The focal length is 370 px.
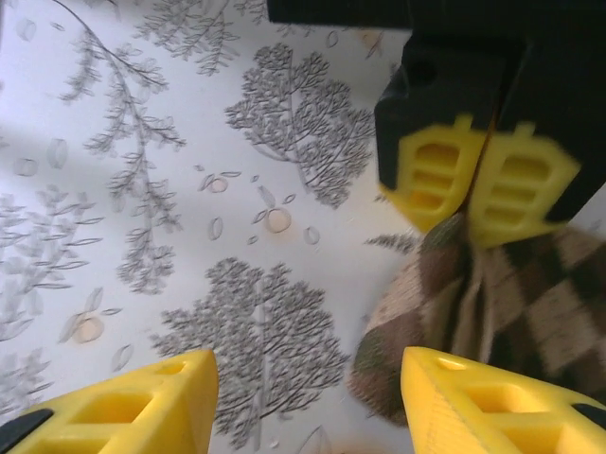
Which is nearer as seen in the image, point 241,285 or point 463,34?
point 463,34

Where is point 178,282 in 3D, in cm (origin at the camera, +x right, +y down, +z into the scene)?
(-4.4, 1.9, 12.7)

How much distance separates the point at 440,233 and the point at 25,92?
15.9 centimetres

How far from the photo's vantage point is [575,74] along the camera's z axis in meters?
0.063

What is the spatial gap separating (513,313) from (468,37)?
0.099 m

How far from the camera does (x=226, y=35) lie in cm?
15.7

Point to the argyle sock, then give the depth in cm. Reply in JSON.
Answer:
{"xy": [511, 303], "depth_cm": 13.0}

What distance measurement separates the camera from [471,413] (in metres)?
0.061

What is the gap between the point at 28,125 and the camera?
13.5 centimetres

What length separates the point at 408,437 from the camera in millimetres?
123

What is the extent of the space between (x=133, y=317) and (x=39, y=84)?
0.319 feet

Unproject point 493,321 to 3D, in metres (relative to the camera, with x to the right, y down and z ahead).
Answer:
(0.064, 0.032, 0.124)

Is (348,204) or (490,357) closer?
(490,357)

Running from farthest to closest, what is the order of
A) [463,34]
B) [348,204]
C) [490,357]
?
1. [348,204]
2. [490,357]
3. [463,34]

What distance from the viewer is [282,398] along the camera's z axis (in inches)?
4.76

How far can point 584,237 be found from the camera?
5.52 inches

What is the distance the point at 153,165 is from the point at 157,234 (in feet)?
0.088

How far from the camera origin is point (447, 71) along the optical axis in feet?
0.242
